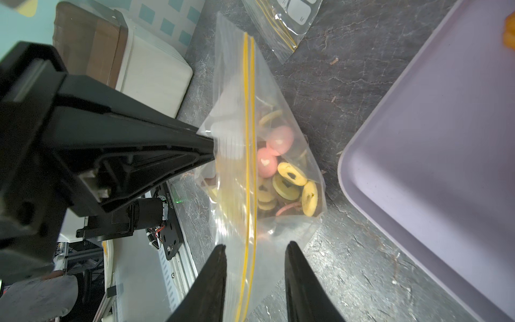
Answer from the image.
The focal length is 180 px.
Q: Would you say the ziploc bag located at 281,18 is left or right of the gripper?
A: Right.
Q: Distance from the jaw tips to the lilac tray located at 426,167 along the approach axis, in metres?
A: 0.057 metres.
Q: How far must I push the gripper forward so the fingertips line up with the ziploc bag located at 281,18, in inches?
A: 8.6 inches.
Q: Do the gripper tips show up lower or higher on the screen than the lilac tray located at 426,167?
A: Lower.
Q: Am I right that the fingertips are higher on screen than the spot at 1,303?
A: Yes.
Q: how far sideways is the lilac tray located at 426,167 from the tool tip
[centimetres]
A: 13.1 centimetres right.
